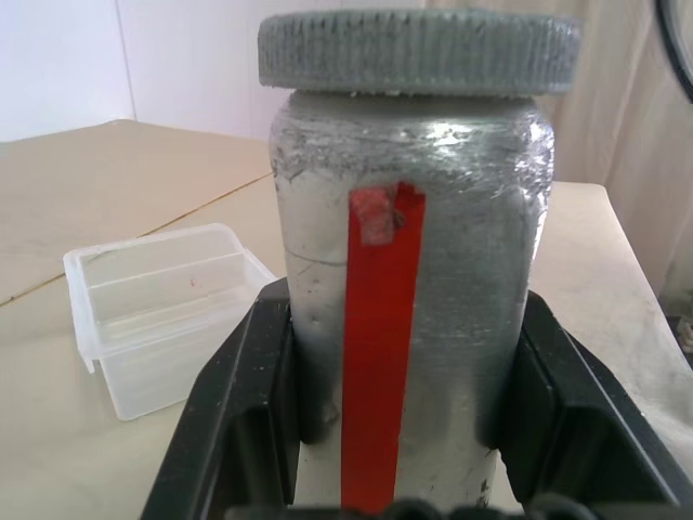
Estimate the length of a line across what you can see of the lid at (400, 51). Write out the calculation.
Actual span ≈ 4.5 cm
Endpoints: (258, 50), (577, 54)
Apparent span = sqrt((577 - 258)^2 + (54 - 50)^2) = 319 px
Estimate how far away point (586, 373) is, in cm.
6.3
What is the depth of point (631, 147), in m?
0.965
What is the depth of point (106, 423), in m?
0.193
